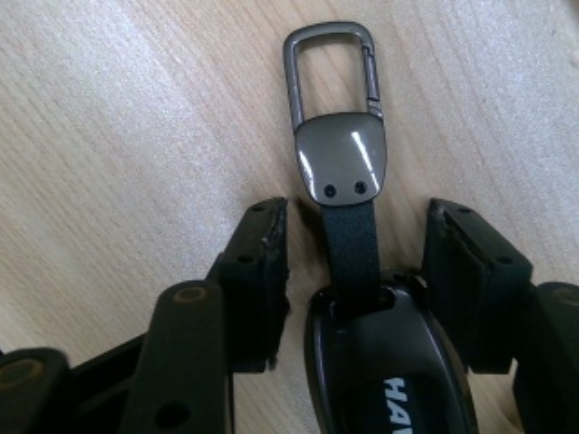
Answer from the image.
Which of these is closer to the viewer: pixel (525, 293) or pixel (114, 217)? pixel (525, 293)
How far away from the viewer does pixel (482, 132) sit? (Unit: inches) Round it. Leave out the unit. 4
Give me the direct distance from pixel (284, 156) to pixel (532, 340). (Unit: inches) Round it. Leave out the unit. 3
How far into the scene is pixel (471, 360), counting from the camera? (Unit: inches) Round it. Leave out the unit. 3
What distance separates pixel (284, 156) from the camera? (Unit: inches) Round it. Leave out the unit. 4
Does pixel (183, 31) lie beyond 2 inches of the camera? yep
